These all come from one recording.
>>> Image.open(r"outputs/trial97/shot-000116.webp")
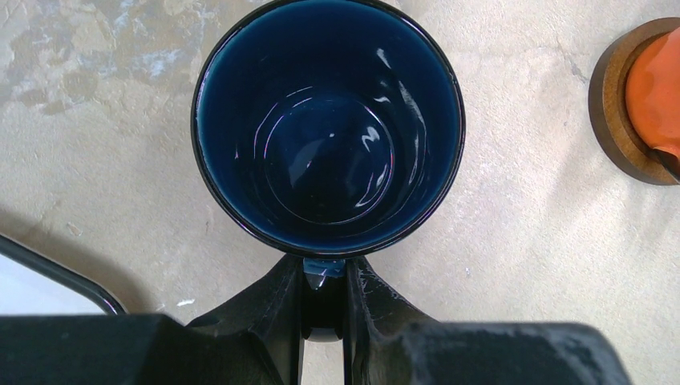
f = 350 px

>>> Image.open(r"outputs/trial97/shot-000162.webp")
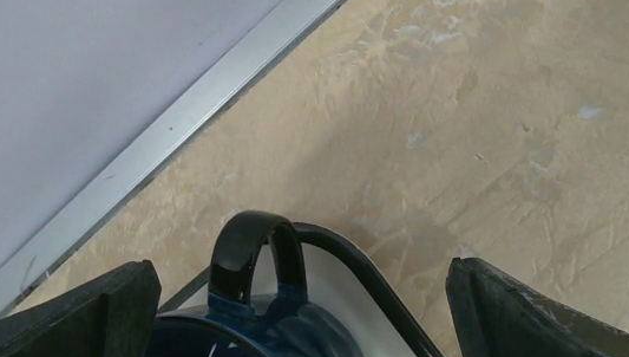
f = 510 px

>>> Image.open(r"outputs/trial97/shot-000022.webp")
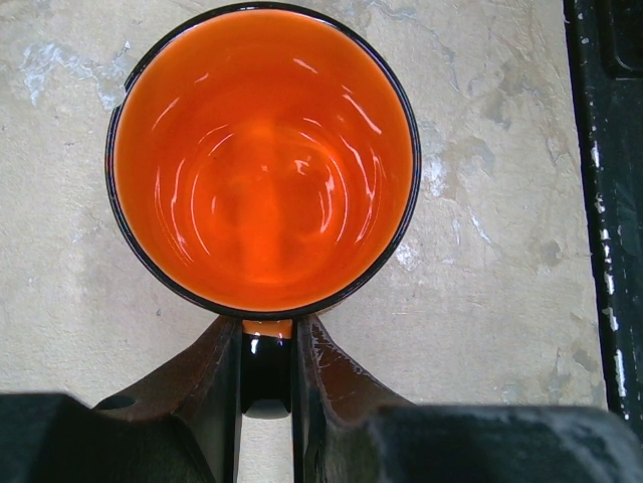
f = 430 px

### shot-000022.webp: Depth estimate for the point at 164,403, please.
Around 6.9 centimetres.

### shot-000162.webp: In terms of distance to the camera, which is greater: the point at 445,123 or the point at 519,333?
It's the point at 445,123.

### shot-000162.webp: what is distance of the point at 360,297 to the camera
I'd estimate 21.3 centimetres.

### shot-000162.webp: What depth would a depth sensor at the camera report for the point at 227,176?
It's 24.8 centimetres away.

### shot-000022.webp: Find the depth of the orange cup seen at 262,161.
Somewhere near 15.4 centimetres.

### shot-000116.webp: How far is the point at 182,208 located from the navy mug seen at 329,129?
9.9 centimetres

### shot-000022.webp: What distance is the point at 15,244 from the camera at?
About 19.1 centimetres from the camera.

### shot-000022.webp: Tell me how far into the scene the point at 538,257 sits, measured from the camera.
23.4 centimetres.

